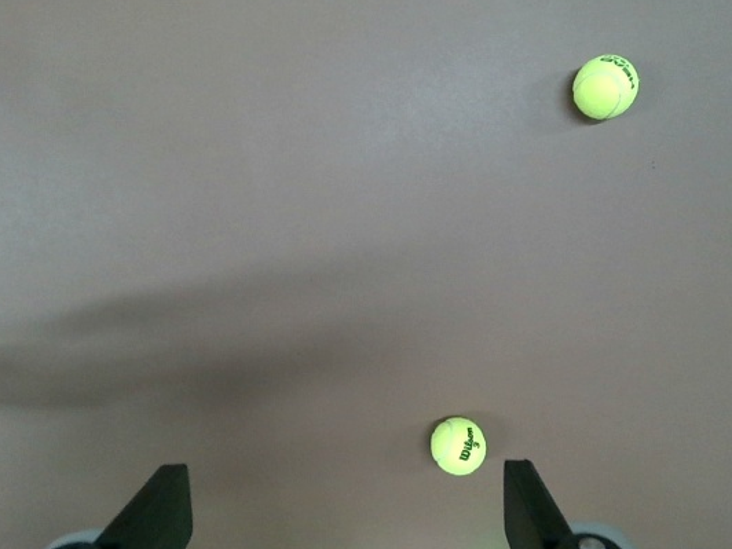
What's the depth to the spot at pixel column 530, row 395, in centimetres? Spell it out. sixty-eight centimetres
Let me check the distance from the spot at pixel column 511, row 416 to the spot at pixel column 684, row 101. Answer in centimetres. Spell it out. forty-three centimetres
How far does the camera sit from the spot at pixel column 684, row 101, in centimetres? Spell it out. sixty centimetres
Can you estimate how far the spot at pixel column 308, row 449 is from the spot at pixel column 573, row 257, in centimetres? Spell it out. forty-two centimetres
